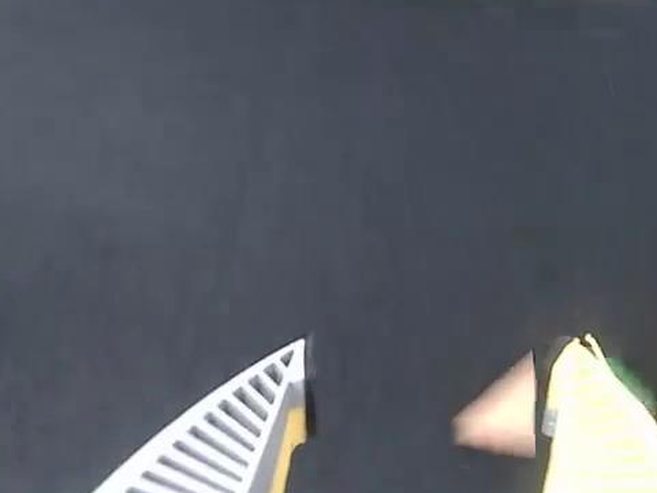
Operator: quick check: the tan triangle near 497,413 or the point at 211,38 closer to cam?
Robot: The tan triangle near 497,413.
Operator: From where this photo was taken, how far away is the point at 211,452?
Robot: 95 mm.
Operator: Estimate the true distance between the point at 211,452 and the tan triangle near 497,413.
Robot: 211 mm.
